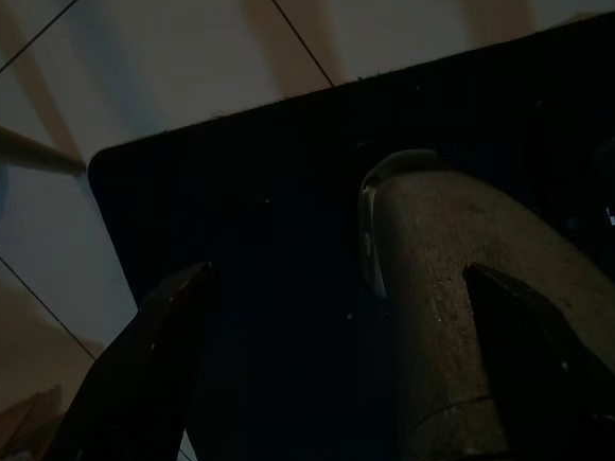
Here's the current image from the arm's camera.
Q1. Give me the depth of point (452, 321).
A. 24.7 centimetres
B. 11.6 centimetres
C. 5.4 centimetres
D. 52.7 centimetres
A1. B. 11.6 centimetres

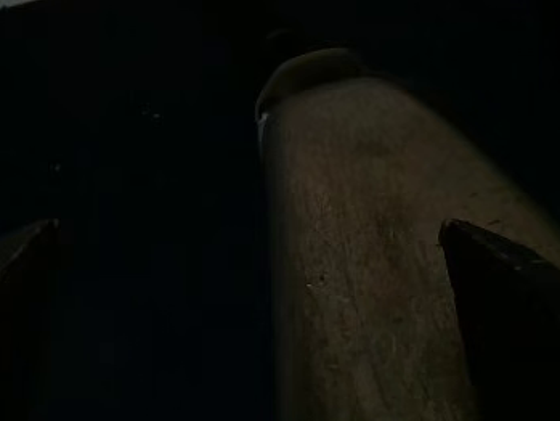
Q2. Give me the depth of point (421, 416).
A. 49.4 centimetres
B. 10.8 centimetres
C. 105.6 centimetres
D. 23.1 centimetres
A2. B. 10.8 centimetres

